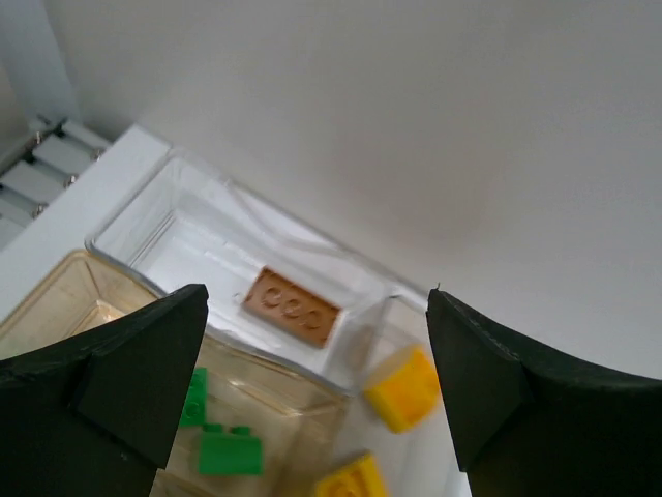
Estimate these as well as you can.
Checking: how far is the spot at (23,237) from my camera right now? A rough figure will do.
10 inches
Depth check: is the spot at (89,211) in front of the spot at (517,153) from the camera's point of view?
No
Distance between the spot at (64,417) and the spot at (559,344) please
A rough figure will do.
13 inches
